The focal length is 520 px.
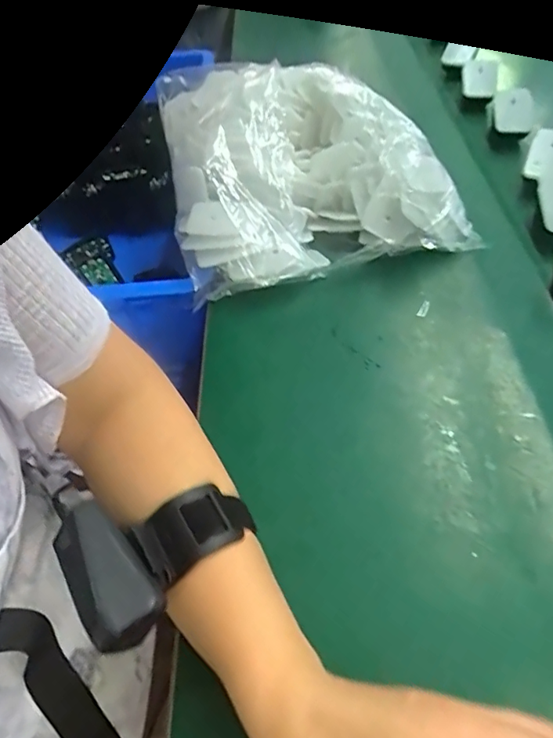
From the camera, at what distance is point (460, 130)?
60.4 cm

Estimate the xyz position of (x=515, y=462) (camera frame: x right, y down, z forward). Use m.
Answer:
(0.156, 0.061, 0.339)

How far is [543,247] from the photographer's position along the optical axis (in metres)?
0.462

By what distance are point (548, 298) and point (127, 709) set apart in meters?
0.432

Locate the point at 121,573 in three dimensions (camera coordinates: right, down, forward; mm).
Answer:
(-72, 95, 243)

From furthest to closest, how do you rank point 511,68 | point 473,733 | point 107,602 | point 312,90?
point 511,68
point 312,90
point 107,602
point 473,733

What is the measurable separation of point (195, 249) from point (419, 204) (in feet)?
0.641

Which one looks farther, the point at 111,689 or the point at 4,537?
the point at 111,689

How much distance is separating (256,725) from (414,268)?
0.365m

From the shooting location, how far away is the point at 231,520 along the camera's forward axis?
273 mm

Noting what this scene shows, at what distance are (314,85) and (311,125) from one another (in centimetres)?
3.6

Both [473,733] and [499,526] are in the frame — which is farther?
[499,526]

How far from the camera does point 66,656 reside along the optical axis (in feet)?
0.967

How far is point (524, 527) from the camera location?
1.030ft

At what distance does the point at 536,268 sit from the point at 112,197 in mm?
544

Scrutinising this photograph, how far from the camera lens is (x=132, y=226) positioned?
725 millimetres

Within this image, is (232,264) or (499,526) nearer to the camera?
(499,526)

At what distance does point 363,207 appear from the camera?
1.575 ft

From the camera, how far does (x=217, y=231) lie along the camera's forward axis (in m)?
0.459

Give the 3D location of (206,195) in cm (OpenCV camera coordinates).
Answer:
(-6.4, -15.9, 47.8)

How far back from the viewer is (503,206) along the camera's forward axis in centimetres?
51.8

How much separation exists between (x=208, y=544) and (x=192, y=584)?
0.023 m

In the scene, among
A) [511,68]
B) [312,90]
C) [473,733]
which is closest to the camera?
[473,733]
